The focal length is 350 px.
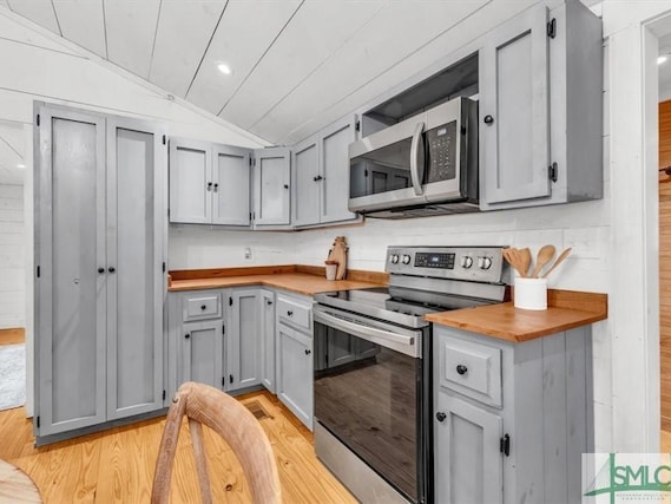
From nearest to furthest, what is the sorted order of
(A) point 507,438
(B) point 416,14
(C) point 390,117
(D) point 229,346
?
1. (A) point 507,438
2. (B) point 416,14
3. (C) point 390,117
4. (D) point 229,346

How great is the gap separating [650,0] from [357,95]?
59.3 inches

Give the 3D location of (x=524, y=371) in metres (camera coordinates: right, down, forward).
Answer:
(0.60, 0.38, 1.14)

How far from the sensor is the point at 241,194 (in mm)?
3002

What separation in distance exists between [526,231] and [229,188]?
2.26m

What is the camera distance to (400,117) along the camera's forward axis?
225cm

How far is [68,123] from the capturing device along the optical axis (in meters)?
2.13

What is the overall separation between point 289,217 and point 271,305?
77 cm

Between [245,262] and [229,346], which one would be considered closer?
[229,346]

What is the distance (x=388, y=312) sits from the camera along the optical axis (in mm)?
1494

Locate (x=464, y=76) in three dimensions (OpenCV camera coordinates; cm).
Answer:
(63, -86, 173)

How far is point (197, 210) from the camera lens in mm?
2795

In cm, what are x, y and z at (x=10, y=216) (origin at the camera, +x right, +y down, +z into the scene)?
(-474, -52, 493)

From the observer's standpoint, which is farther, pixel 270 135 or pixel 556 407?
pixel 270 135

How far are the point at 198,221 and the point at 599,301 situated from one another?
2.59 metres

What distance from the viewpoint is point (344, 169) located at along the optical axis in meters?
2.37

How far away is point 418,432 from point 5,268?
20.4ft

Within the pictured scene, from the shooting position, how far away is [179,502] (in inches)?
66.1

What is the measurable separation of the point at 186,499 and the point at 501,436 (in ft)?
5.00

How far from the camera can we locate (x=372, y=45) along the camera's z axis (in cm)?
195

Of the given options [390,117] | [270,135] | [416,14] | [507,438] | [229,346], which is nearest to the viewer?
[507,438]

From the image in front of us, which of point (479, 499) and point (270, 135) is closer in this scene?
point (479, 499)

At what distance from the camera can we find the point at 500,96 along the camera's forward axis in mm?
1436
